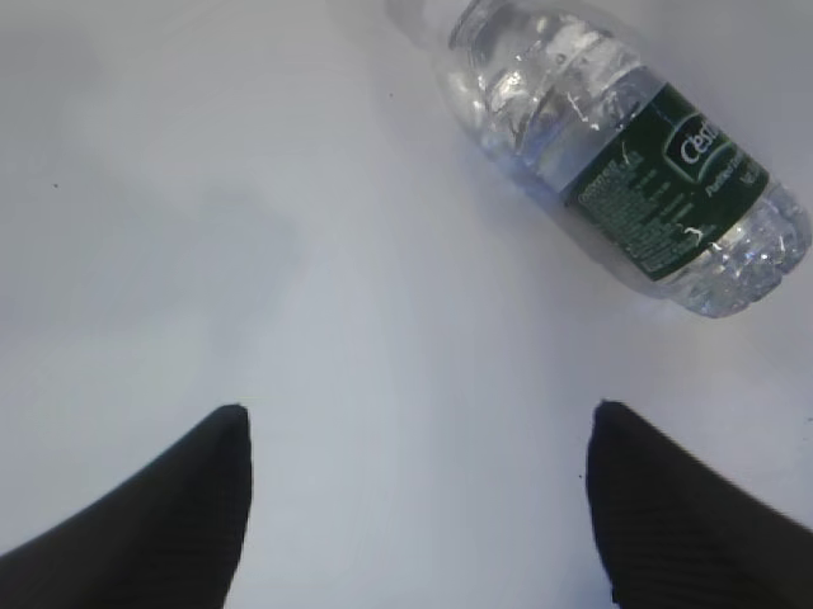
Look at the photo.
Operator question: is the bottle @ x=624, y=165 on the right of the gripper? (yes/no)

yes

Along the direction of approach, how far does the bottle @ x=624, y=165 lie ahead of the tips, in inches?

Roughly 5.2 in.

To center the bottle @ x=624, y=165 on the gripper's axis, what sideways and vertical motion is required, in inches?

Right by 3.1 in and up by 1.2 in.

